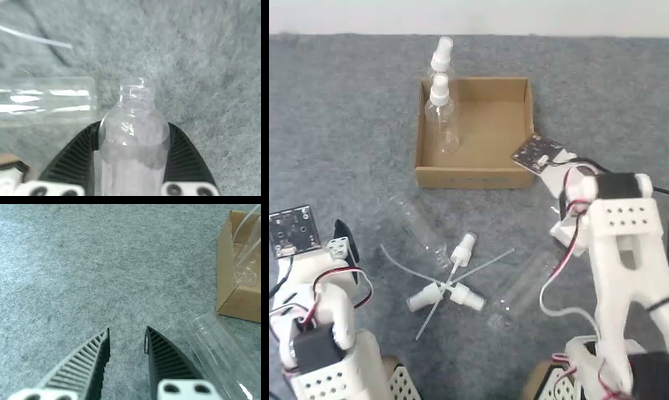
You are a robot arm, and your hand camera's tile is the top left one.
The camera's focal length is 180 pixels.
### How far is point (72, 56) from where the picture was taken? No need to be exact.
173 mm

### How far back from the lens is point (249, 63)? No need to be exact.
192 mm

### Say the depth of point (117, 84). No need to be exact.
185 mm

